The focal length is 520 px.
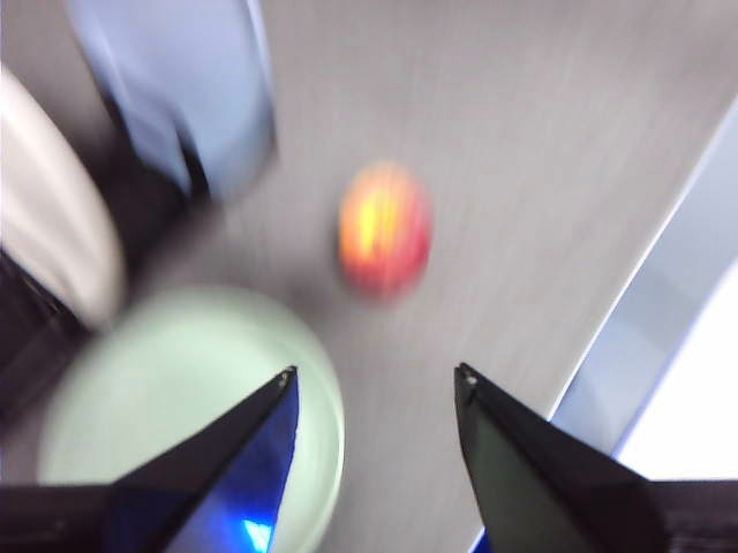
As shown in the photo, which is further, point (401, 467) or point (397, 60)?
point (397, 60)

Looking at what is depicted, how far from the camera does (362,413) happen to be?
39.3 cm

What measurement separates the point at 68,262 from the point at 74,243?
18 mm

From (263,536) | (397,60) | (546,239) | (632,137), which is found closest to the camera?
(263,536)

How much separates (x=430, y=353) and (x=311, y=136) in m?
0.234

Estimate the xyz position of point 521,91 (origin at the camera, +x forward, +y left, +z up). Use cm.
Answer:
(50.9, -14.0, 18.0)

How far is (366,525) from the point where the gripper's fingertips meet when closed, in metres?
0.271

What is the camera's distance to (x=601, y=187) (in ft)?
1.536

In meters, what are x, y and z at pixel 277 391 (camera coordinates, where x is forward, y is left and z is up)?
(0.113, 0.022, -0.025)

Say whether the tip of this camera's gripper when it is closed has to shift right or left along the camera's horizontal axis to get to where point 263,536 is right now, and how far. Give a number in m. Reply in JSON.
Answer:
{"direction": "left", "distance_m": 0.022}

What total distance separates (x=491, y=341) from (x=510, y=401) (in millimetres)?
314

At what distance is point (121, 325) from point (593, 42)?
51.3cm

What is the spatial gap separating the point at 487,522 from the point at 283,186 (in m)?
0.403

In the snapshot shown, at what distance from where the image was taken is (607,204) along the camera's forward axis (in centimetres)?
46.1

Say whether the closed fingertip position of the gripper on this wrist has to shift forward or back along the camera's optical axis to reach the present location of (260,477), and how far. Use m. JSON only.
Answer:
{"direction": "back", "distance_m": 0.033}

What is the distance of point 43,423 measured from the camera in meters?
0.395

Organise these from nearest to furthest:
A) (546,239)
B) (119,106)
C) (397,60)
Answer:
(119,106) < (546,239) < (397,60)

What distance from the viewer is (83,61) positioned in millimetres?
522

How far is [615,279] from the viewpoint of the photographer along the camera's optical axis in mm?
434

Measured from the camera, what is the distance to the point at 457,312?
0.425 m

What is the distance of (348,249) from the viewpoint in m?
0.404

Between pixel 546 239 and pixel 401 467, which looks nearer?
pixel 401 467

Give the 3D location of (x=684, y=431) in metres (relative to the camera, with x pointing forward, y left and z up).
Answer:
(0.381, -0.222, -0.112)

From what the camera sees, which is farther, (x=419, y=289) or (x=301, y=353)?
(x=419, y=289)

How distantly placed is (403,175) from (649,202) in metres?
0.218

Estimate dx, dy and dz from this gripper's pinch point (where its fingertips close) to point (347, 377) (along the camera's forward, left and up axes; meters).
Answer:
(0.271, 0.023, -0.051)

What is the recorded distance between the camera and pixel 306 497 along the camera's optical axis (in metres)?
0.362
